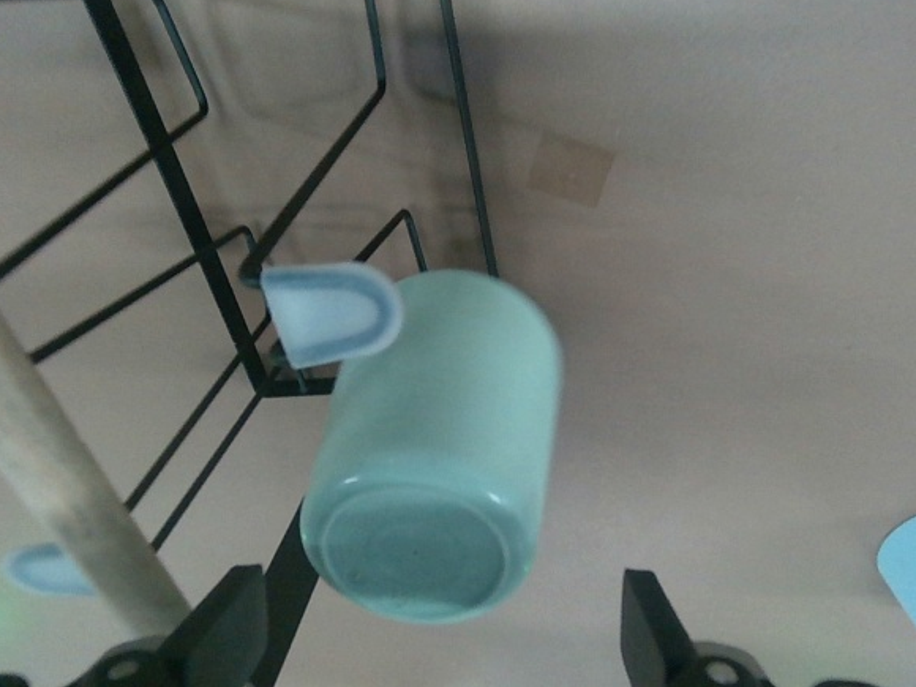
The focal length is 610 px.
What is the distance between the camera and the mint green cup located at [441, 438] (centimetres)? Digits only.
14.5
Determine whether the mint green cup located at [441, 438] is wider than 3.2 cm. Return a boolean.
true
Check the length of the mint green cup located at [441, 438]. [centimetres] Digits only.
10.1
